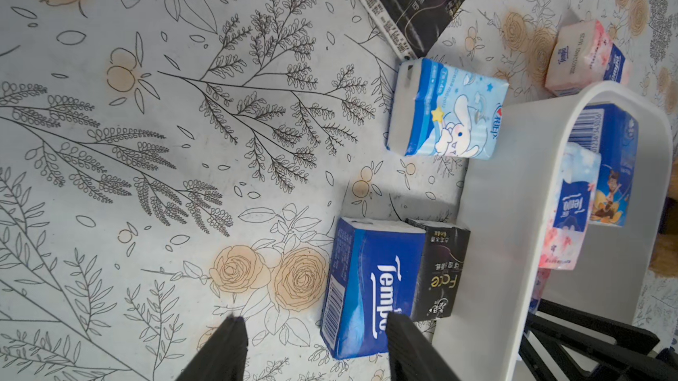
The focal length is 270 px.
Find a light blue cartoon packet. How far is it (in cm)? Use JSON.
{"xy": [448, 102], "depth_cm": 16.1}
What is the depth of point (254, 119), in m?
0.146
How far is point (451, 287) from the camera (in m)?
0.193
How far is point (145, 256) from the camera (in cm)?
13.3
